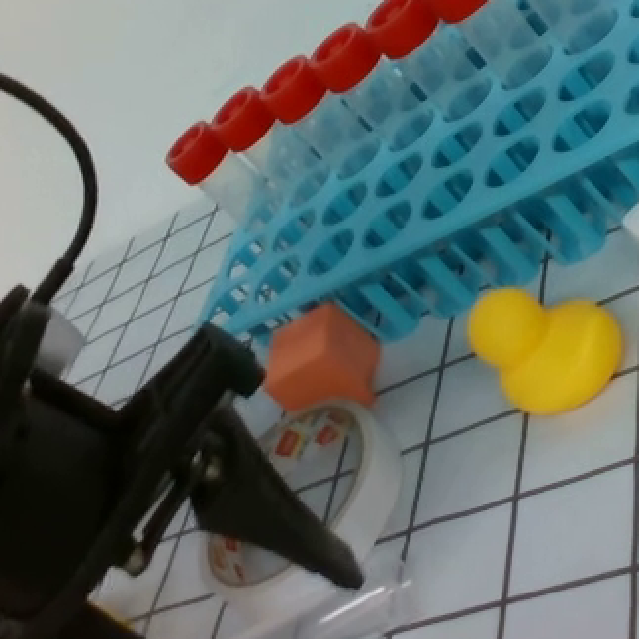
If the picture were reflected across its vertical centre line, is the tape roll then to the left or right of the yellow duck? Right
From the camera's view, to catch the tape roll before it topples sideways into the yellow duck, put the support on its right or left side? Right
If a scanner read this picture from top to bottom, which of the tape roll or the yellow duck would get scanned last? The tape roll
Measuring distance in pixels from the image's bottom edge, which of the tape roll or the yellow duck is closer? The tape roll
